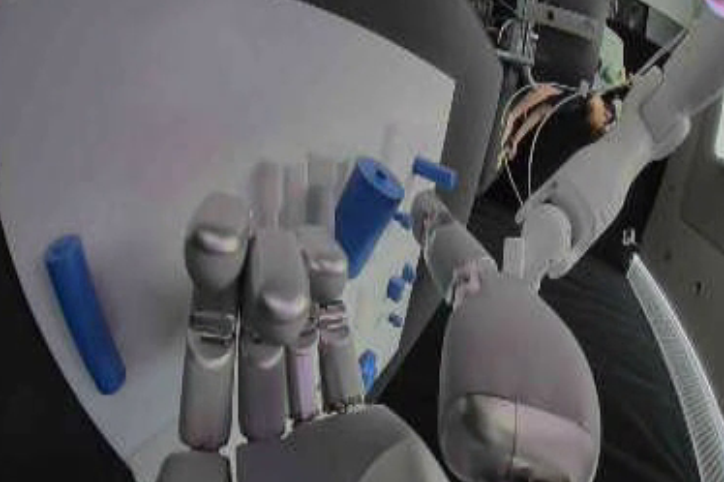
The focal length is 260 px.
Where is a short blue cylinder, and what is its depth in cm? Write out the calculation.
Location: (368, 211)
Edges: (337, 205), (383, 229)
Apparent size = sqrt((383 - 337)^2 + (229 - 205)^2) = 52 px
True size ≈ 3.1 cm
Depth = focal length * true size / apparent size = 260 * 3.1 / 52 = 15.5 cm
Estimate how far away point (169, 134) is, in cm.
8.0
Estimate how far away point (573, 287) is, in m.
1.572
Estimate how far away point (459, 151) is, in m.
0.414
